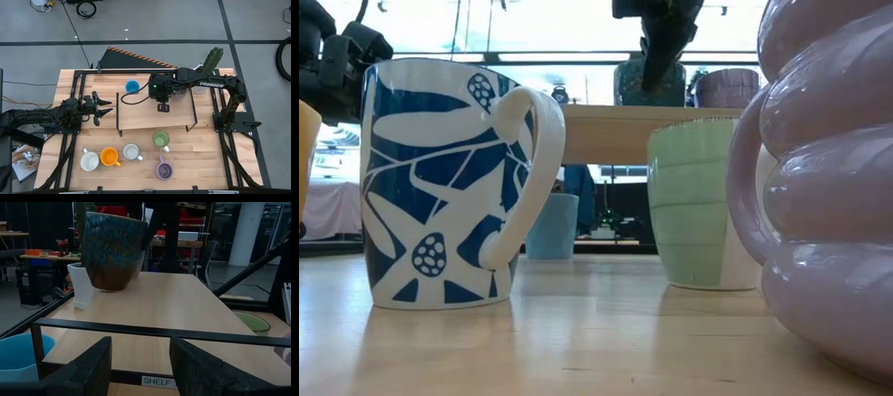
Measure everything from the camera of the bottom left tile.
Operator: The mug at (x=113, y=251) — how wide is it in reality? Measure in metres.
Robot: 0.098 m.
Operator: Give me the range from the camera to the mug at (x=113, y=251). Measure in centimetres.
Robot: 29.2 cm.
